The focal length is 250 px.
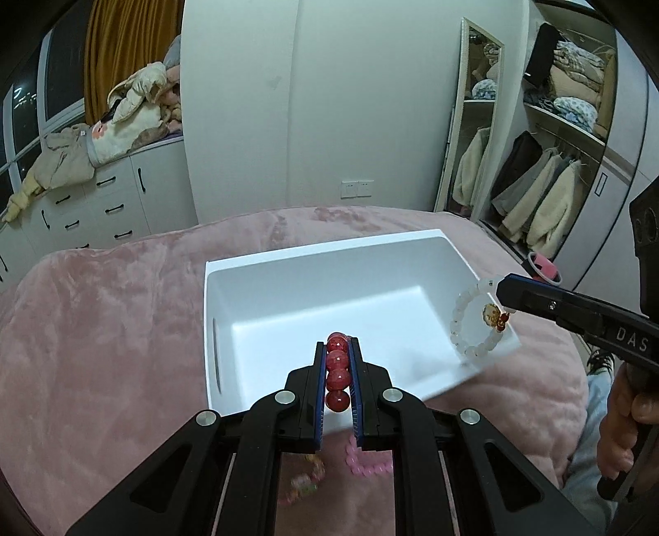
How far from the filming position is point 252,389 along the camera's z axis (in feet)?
0.83

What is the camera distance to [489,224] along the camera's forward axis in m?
1.57

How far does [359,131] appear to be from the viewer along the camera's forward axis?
3.139 feet

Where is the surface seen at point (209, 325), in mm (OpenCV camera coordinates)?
(-109, 37, 206)

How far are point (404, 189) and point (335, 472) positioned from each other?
133.6cm

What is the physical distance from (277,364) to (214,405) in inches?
4.80

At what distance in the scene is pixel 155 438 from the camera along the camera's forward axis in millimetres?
180

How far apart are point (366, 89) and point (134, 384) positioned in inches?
45.57

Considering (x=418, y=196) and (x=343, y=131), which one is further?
(x=418, y=196)

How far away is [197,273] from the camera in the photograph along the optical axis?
1.135ft

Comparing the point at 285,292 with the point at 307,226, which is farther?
the point at 307,226

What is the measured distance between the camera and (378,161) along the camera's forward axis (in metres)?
1.10

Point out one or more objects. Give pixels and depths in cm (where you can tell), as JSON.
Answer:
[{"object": "wardrobe", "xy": [536, 185], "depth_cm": 109.1}, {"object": "red bead bracelet", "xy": [338, 367]}, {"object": "pink plush bed cover", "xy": [103, 330]}, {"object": "pastel bracelet", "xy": [302, 482]}, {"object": "white box", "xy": [288, 264], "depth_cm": 25.8}, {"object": "white bracelet", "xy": [461, 330]}]

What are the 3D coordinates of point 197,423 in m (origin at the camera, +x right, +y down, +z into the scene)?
(-0.041, 0.042, 0.061)

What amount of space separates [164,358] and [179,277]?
0.14 m

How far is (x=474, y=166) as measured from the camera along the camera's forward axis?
154.2 centimetres

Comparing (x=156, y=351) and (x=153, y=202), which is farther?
(x=153, y=202)

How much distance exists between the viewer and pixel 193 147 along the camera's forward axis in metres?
0.69
